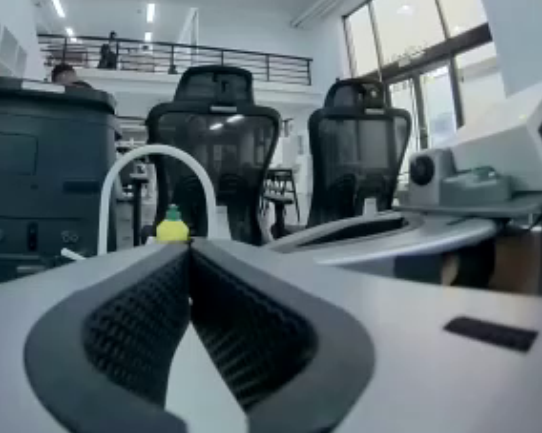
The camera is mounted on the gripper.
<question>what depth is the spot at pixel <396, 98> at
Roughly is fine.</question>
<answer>In this image, the depth of the spot at pixel <396, 98> is roughly 4.64 metres.</answer>
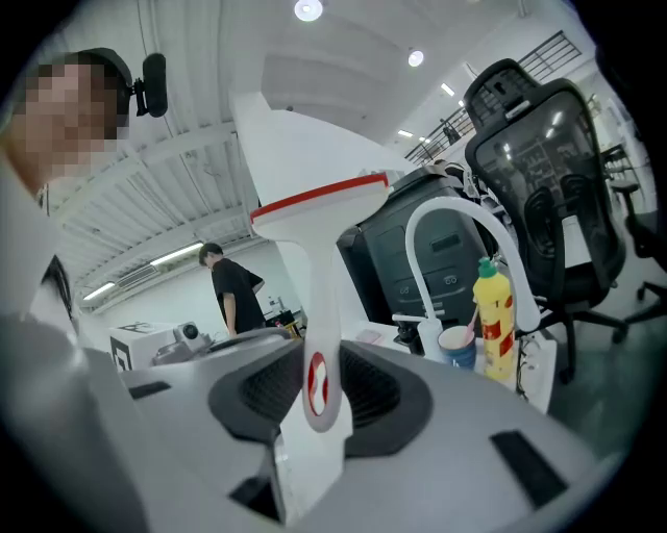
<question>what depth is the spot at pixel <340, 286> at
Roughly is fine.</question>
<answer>In this image, the depth of the spot at pixel <340, 286> is roughly 0.72 metres.</answer>
